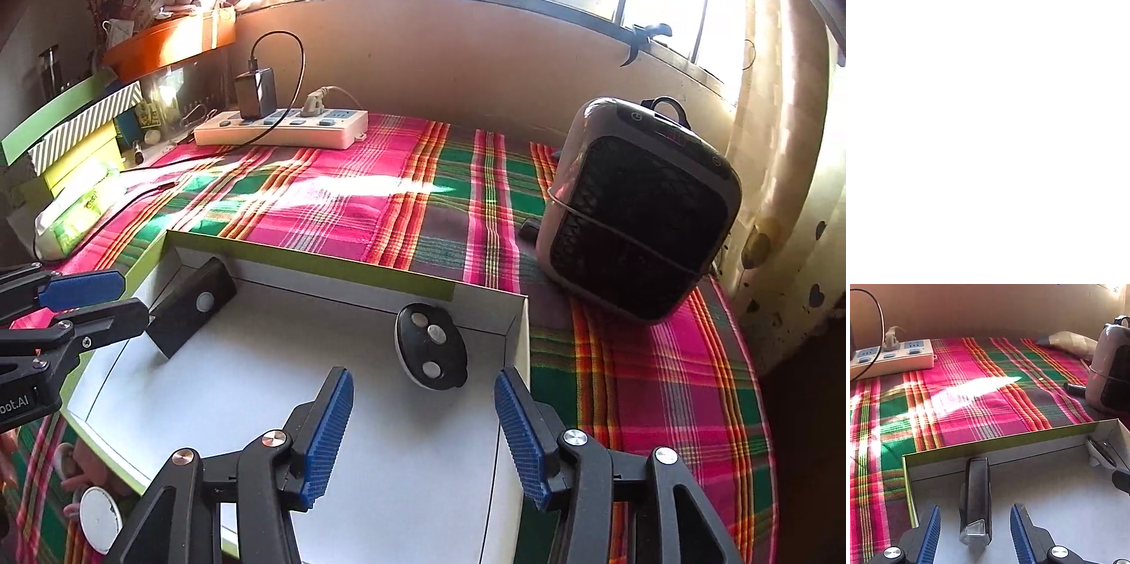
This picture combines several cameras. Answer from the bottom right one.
[request] What gripper opening do I need for the black oblong lamp at <976, 497>? Reply in plain English.
[reply] The width across the black oblong lamp at <976, 497> works out to 2.2 centimetres.
[request] Whats the length of the black oblong lamp at <976, 497>
Reply in plain English.
[reply] Tip to tip, the black oblong lamp at <976, 497> measures about 7.4 centimetres.
[request] The shallow white box at <1046, 515> is how far from the black oblong lamp at <976, 497>? Reply in plain English.
[reply] Between the black oblong lamp at <976, 497> and the shallow white box at <1046, 515>, the distance is 6.8 centimetres.
